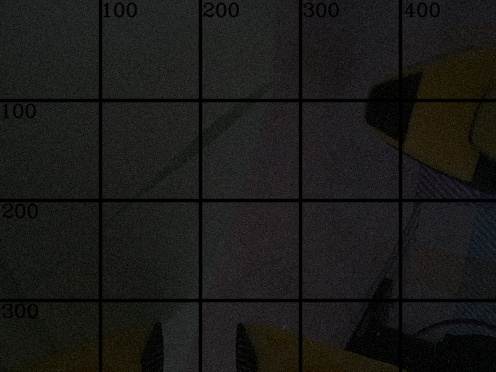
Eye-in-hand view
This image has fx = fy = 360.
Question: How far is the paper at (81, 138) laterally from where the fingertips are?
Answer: Left: 1.1in

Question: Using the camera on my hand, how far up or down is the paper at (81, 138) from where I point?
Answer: Up: 1.9in

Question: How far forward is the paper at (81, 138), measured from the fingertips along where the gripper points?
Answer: 0.7in

